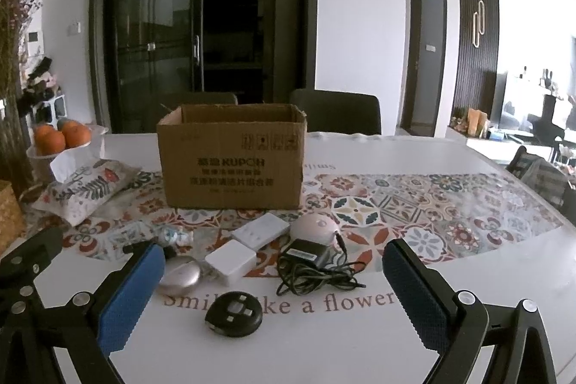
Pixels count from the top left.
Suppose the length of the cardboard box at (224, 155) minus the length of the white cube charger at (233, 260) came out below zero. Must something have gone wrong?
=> Yes
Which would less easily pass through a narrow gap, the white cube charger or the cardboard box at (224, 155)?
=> The cardboard box
